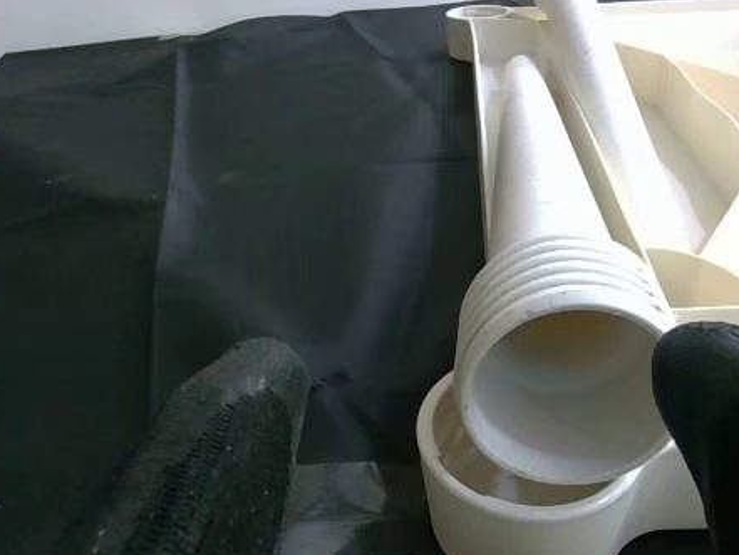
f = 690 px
closer to camera: the spot at 619,542 or the spot at 243,364? the spot at 243,364
Which is nearer in depth, the spot at 317,230 or the spot at 22,406? the spot at 22,406
Tell me the distance from the viewpoint to the spot at 116,302. about 30.9cm
The spot at 518,290 or the spot at 319,287: which one is farther away from the camera? the spot at 319,287
Quick check: how far is the spot at 116,302 from the spot at 319,287? about 8.9cm
